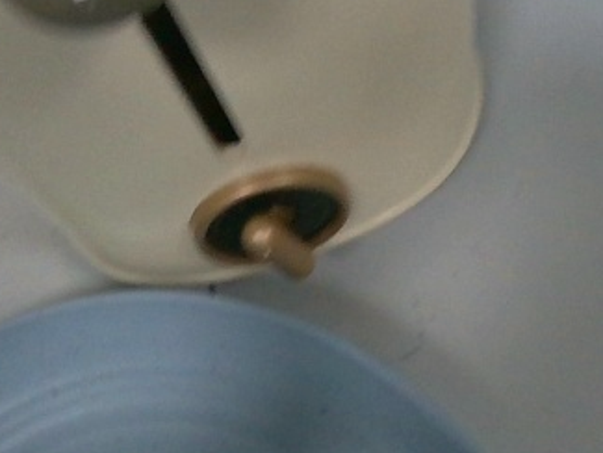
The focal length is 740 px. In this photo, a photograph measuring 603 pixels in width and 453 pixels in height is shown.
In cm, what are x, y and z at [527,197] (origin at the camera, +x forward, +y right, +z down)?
(21.6, 6.6, -0.8)

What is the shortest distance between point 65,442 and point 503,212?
0.14 metres

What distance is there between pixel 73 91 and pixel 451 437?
10.6cm

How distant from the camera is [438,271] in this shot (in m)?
0.21

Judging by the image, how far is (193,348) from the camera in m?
0.20

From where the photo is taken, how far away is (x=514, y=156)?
0.22 meters

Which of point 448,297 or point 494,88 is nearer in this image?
point 448,297

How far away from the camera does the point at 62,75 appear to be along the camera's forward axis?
12.8 centimetres

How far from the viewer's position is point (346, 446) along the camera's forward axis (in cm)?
18.2

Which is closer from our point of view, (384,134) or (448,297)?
(384,134)

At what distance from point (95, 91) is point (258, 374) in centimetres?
8.9

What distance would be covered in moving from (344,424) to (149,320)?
58mm

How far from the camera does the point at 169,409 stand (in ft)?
0.66

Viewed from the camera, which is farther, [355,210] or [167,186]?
[355,210]

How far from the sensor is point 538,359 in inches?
7.69

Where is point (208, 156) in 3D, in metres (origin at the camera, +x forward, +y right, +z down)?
(0.157, -0.019, -0.014)

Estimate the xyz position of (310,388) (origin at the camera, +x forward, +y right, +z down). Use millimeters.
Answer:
(185, 2, 41)

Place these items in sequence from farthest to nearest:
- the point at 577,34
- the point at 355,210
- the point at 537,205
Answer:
the point at 577,34 → the point at 537,205 → the point at 355,210

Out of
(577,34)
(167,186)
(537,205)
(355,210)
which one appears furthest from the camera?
(577,34)

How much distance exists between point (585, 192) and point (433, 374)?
0.228 feet

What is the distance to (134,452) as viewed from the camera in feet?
0.65

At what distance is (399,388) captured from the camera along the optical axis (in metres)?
0.17

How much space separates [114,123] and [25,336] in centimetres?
8.6
